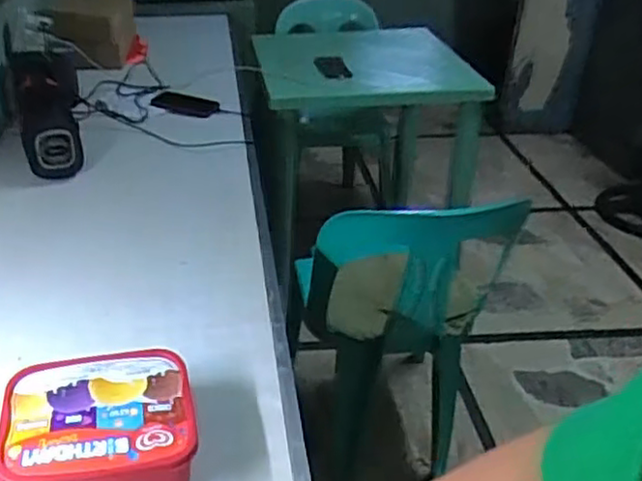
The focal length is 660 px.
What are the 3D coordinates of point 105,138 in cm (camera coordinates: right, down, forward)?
(-45.7, -21.7, 136.6)

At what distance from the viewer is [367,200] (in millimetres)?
2636

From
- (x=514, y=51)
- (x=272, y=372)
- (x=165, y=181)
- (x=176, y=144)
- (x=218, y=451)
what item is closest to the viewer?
(x=218, y=451)

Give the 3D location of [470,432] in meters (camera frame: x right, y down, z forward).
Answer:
(0.323, 0.421, 1.523)

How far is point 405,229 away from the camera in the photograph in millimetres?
1119

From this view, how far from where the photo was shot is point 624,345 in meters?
1.902

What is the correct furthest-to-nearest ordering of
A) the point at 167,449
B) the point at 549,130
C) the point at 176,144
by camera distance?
the point at 549,130 → the point at 176,144 → the point at 167,449

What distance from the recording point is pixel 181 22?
2.077 metres

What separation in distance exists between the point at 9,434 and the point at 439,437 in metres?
1.038

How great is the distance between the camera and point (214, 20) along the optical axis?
2.076 m

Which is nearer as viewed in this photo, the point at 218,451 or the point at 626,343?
the point at 218,451

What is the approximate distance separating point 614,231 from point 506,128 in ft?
2.008

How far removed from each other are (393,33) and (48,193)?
1.282 meters

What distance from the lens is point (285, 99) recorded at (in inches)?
65.32

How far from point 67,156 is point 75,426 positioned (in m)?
0.691

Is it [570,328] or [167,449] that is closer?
[167,449]

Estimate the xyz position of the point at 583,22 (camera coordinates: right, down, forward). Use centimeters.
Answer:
(98.1, -82.6, 263.4)

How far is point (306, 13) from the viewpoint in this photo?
2160 mm

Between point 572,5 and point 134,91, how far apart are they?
1783mm

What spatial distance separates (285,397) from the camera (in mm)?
798

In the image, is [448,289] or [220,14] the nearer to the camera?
[448,289]

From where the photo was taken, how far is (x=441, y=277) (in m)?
1.229

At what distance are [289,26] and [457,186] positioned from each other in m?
0.766
